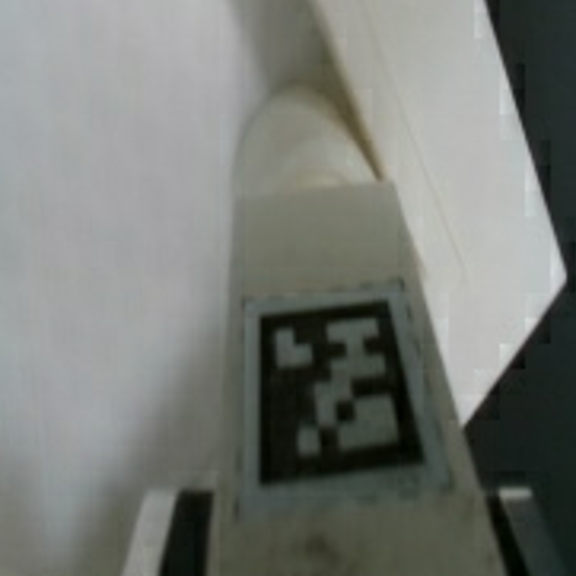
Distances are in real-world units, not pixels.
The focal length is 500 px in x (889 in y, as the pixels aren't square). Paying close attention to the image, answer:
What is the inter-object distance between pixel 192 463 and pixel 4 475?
5.0 cm

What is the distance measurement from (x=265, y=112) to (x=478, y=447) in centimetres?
9.7

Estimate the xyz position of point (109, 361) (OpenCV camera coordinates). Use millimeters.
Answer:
(-47, 11, 136)

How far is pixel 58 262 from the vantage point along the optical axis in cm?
12.7

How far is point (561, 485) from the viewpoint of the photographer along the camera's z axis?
0.573ft

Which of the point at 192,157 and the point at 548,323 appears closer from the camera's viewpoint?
the point at 192,157

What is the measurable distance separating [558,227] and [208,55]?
106mm

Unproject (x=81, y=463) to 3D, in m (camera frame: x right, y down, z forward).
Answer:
(-0.057, 0.027, 0.142)

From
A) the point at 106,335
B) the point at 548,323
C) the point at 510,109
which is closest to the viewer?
the point at 510,109

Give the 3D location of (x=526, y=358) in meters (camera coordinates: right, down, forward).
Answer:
(0.076, 0.012, 0.159)

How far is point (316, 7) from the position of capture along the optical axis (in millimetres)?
98

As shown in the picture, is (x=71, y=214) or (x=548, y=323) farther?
(x=548, y=323)

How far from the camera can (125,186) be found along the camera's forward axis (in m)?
0.125

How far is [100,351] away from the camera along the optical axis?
0.443 ft

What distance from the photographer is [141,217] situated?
0.419ft

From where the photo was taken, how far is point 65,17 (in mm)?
114

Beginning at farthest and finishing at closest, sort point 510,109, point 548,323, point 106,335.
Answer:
1. point 548,323
2. point 106,335
3. point 510,109

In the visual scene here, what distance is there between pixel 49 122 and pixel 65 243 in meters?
0.017

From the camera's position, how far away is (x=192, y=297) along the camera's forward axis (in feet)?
0.443

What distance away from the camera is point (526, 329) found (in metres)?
0.123

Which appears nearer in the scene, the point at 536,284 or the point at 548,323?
the point at 536,284

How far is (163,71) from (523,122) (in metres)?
0.097

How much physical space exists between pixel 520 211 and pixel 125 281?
9.7 centimetres
